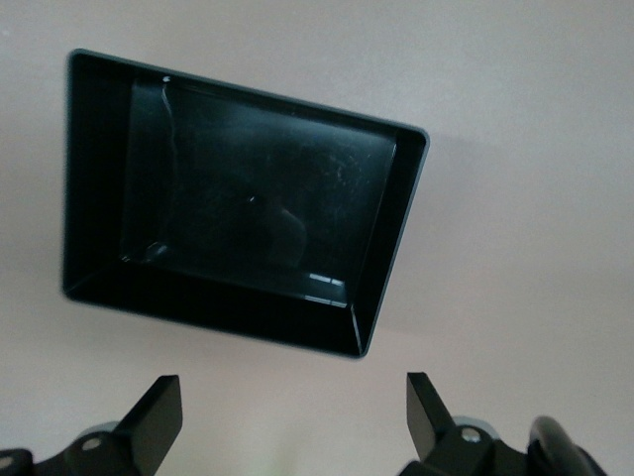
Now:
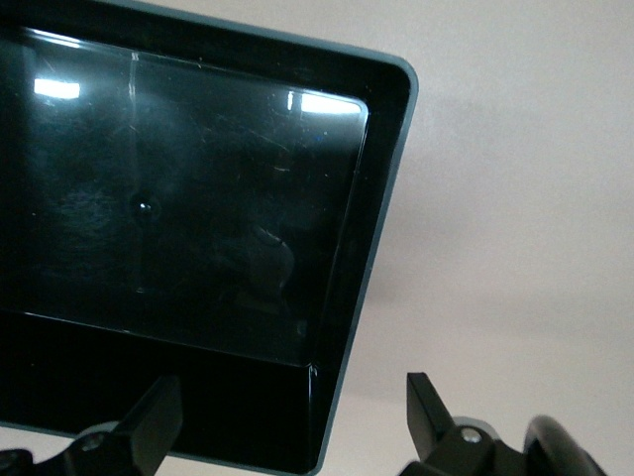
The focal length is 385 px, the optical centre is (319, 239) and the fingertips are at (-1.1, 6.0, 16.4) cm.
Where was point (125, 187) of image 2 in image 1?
[239, 187]
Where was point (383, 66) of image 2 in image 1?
[411, 131]
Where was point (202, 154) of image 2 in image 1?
[290, 167]
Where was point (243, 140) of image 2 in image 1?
[317, 159]
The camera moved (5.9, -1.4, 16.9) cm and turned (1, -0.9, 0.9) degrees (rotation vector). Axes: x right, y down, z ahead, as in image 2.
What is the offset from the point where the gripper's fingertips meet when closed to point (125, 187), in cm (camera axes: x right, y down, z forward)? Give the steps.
Match in image 1: (239, 187)
Lens distortion: small
Without the rotation = (239, 187) rotated by (-1, 0.9, -0.9) degrees = (245, 195)
Parallax in x = 245 - 125 = 120 px
Pixels from centre = 245 - 319 = -74 px
Depth = (focal length * move right - pixels from centre * move ahead) / parallax = (385 * 5.9 - (-74) * 16.9) / 120 = (2271.5 - (-1250.6)) / 120 = 3522.1 / 120 = 29.4 cm
Right of the camera = (x - centre x) * depth / focal length = (125 - 319) * 29.4 / 385 = -14.8 cm
Down from the camera = (y - centre y) * depth / focal length = (187 - 239) * 29.4 / 385 = -4.0 cm
Offset = (right, down, depth) - fingertips = (-14.8, -4.0, 29.4) - (-1.1, 6.0, 16.4) = (-13.7, -10.0, 13.0) cm
Would closing now pinch that exact spot? no
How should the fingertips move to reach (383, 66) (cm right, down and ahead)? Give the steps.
Match in image 1: (411, 131)
Lens distortion: small
Without the rotation = (411, 131) rotated by (-1, 0.9, -0.9) degrees = (415, 136)
Parallax in y = 136 - 66 = 70 px
Pixels from centre = 136 - 239 = -103 px
Depth = (focal length * move down - pixels from centre * move ahead) / parallax = (385 * (-1.4) - (-103) * 16.9) / 70 = (-539 - (-1740.7)) / 70 = 1201.7 / 70 = 17.2 cm
Right of the camera = (x - centre x) * depth / focal length = (383 - 319) * 17.2 / 385 = 2.9 cm
Down from the camera = (y - centre y) * depth / focal length = (66 - 239) * 17.2 / 385 = -7.7 cm
Offset = (right, down, depth) - fingertips = (2.9, -7.7, 17.2) - (-1.1, 6.0, 16.4) = (4.0, -13.7, 0.8) cm
Would closing now pinch that exact spot? no
